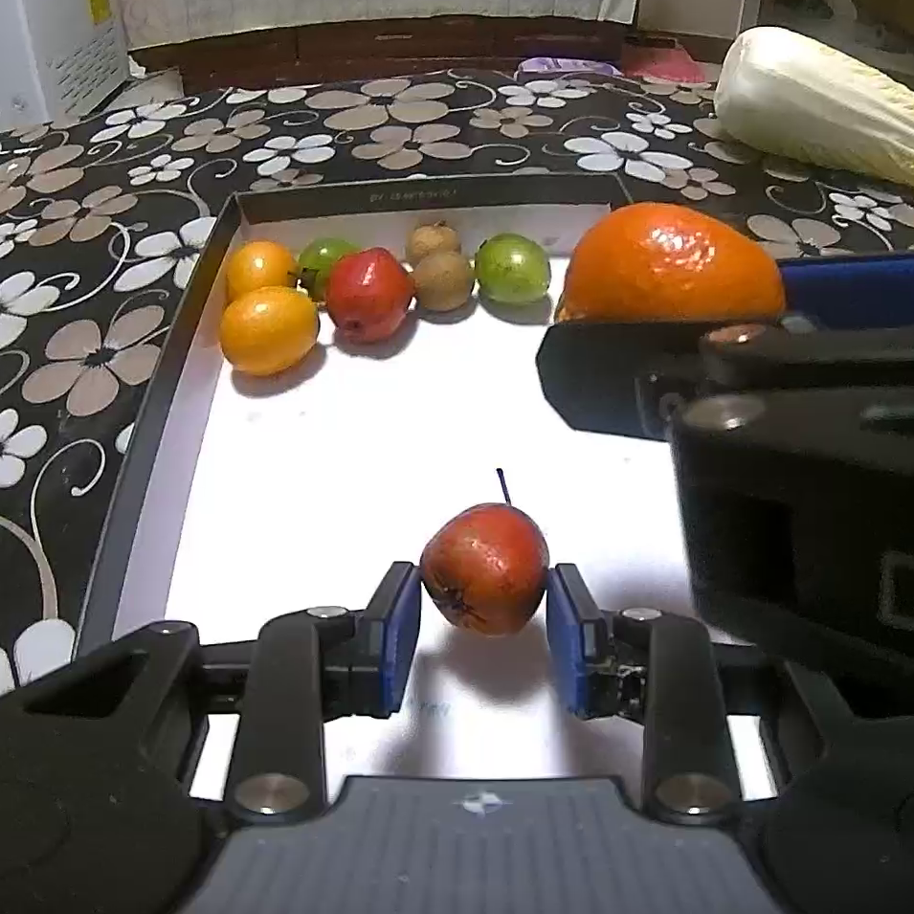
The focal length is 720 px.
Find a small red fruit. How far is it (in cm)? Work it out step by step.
Position in the image: (484, 570)
Endpoints: (444, 616), (536, 523)
Apparent span = √((536 − 444)² + (616 − 523)²) = 131 px
Actual span ≈ 2.9 cm
Depth = focal length × actual span / apparent span = 720 × 2.9 / 131 = 15.9 cm
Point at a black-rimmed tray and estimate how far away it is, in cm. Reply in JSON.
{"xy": [143, 427], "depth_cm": 20.0}
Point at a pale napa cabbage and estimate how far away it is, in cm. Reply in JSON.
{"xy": [850, 108], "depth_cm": 38.1}
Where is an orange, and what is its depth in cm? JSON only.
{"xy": [669, 262], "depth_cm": 11.4}
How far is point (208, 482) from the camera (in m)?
0.234
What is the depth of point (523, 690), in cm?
18.4
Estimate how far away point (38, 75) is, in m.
1.363
